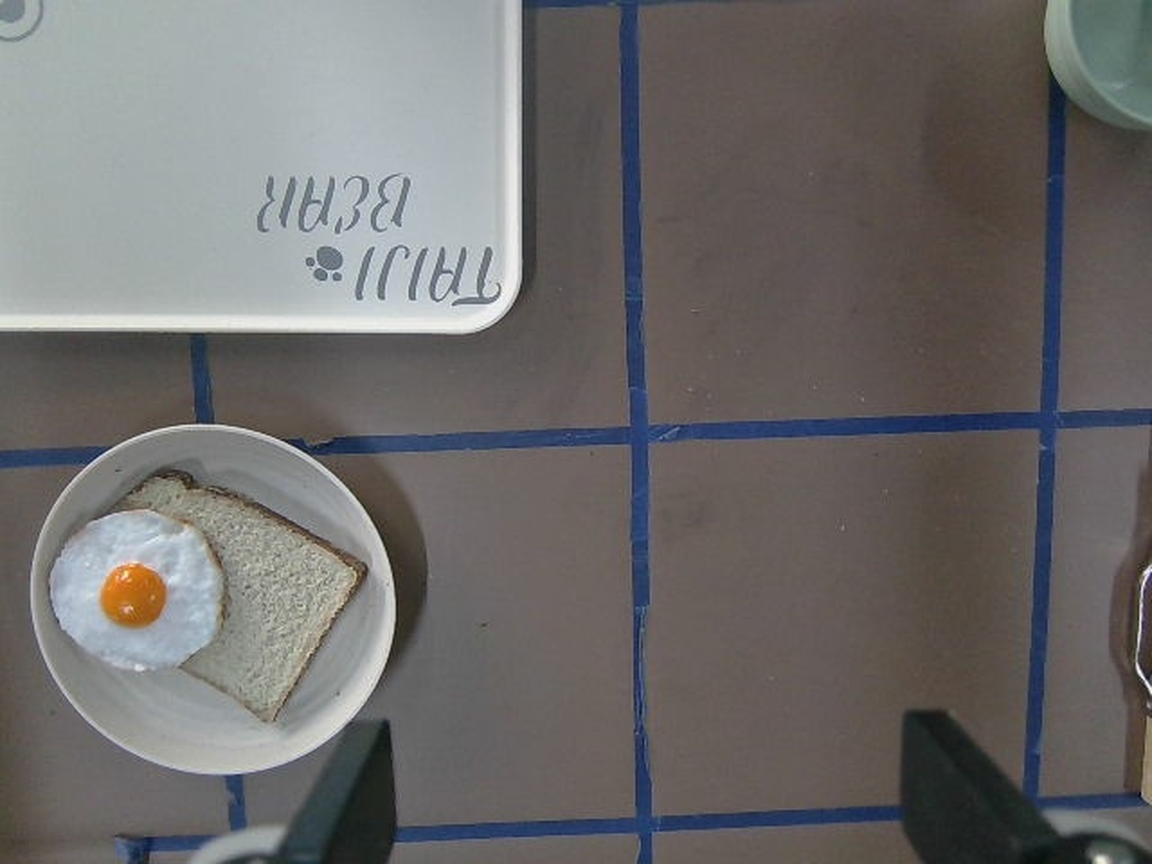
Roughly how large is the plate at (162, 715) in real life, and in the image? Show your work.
Physical size ≈ 19.5 cm
Opposite edges: (31, 599), (393, 599)
Apparent size = 393 - 31 = 362 px
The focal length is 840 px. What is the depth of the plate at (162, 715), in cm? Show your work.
Depth = focal length · physical size / apparent size = 840 · 19.5 / 362 = 45.2 cm
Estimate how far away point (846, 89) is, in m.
0.457
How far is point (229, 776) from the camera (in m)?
0.499
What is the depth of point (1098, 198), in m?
0.467
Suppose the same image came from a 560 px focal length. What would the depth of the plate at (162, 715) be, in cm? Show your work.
Depth = focal length · physical size / apparent size = 560 · 19.5 / 362 = 30.2 cm
